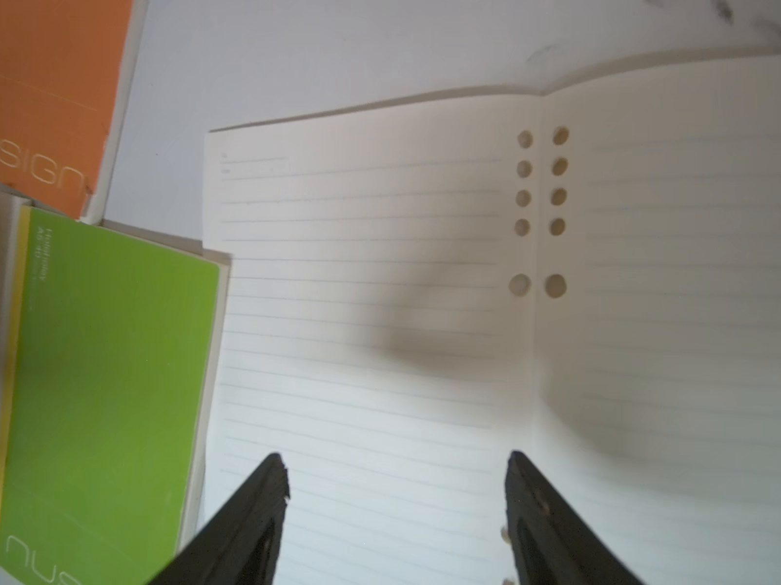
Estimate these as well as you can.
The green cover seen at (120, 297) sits 172 mm from the gripper's fingertips.
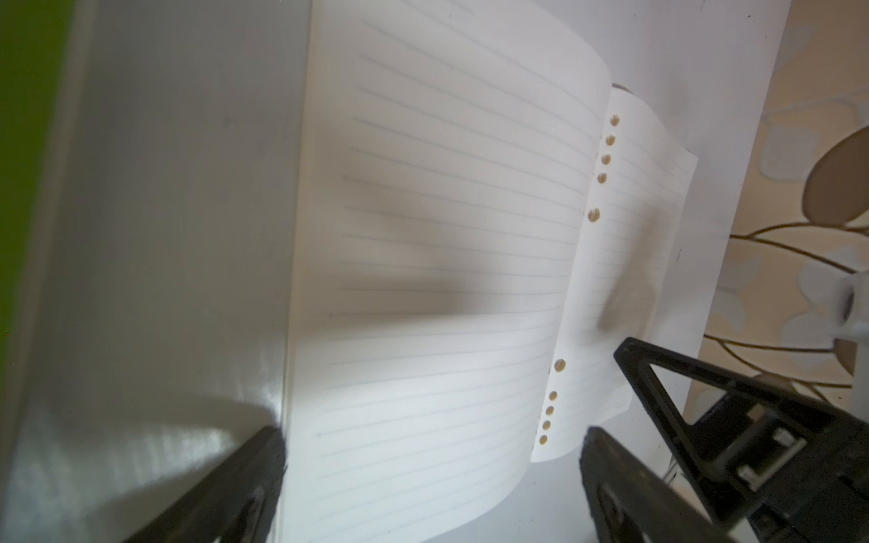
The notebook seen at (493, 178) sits 94 mm from the gripper's fingertips.
